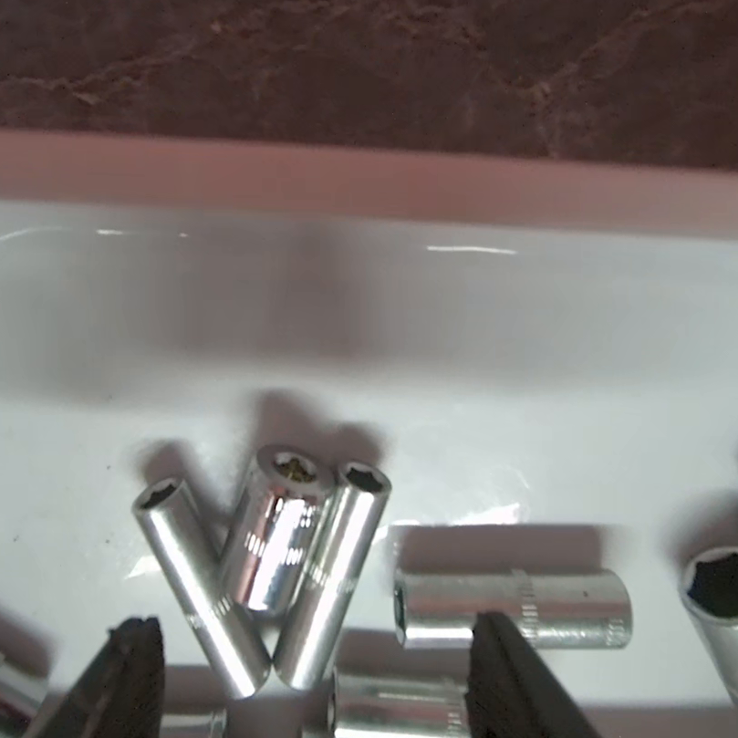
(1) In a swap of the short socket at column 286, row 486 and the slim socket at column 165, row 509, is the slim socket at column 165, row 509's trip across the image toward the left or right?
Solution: Right.
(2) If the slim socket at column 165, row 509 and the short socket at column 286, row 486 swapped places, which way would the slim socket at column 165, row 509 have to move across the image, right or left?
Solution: Right.
